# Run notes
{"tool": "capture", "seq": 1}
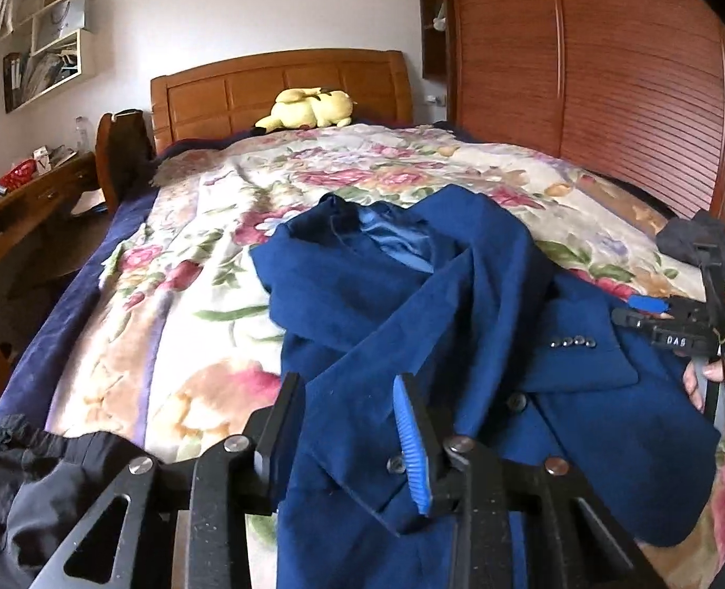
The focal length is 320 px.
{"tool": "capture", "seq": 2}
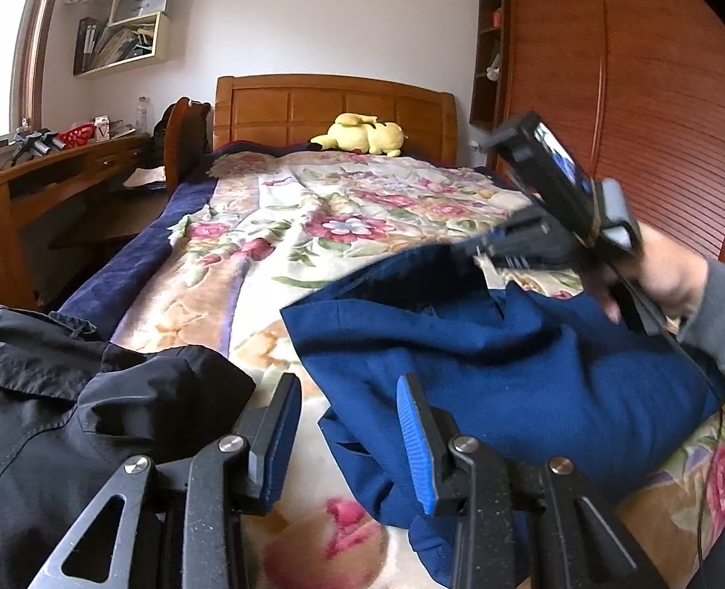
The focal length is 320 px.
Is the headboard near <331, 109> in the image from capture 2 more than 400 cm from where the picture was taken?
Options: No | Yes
No
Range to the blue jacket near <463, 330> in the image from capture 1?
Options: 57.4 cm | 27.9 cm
27.9 cm
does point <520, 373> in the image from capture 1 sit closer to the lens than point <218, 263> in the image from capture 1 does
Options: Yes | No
Yes
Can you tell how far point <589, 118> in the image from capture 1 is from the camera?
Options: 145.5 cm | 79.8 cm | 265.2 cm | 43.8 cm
79.8 cm
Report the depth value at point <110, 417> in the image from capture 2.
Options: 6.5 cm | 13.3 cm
13.3 cm
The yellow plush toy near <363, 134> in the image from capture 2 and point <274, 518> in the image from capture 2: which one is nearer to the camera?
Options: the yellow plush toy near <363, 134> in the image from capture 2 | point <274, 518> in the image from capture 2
point <274, 518> in the image from capture 2
